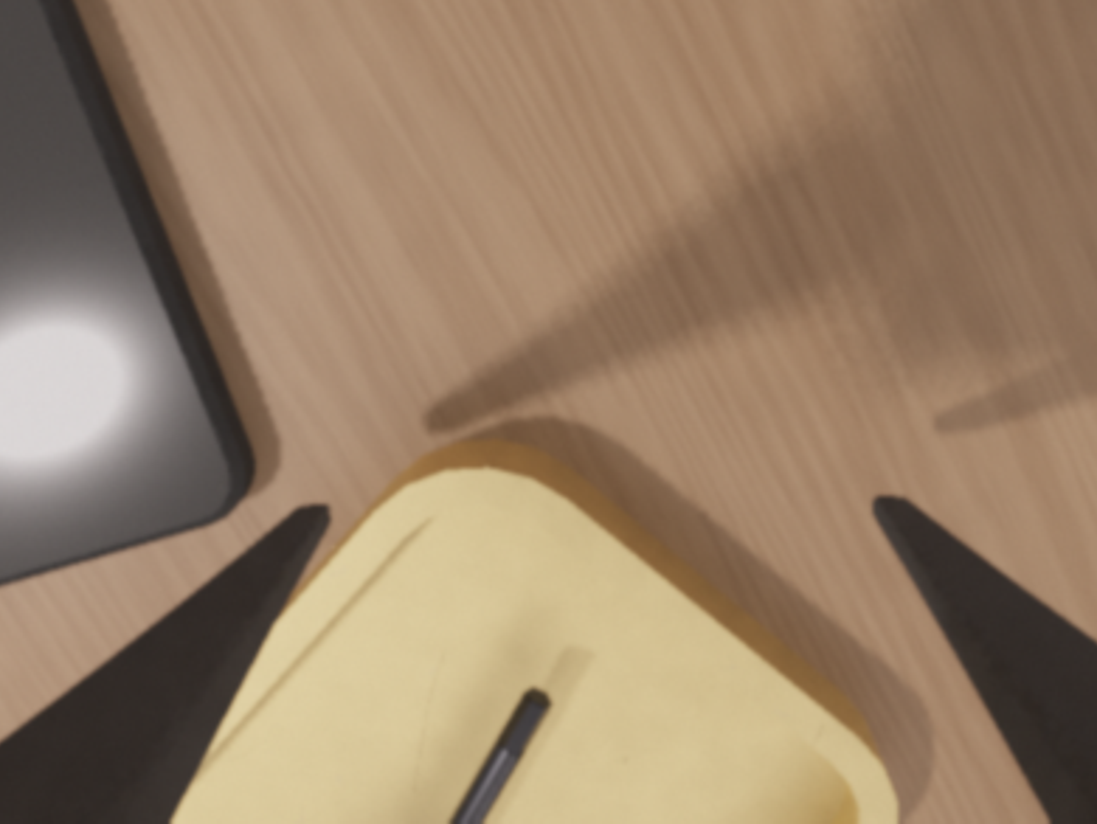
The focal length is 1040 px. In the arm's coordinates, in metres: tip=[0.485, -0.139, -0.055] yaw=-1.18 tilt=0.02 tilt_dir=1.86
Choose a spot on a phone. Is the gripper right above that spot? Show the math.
Phone: pixel (9, 234)
Spot straight below the gripper: (603, 459)
Gap right in the picture ≈ -0.092 m
Gap up in the picture ≈ 0.041 m
Picture right, in the arm's axes = (cos(yaw), sin(yaw)) = (cos(-1.18), sin(-1.18)) = (0.381, -0.925)
Picture up, in the arm's axes = (-sin(yaw), cos(yaw)) = (0.925, 0.381)
Move = gap right · picture right + gap up · picture up = -0.092 · (0.381, -0.925) + 0.041 · (0.925, 0.381) = (0.003, 0.101) m
Target = tip + move = (0.485, -0.139) + (0.003, 0.101) = (0.488, -0.038) m
Distance to move = √(0.003² + 0.101²) = 0.101 m
Lined up (within 0.02 m)? 0.101 ≥ 0.02, so no
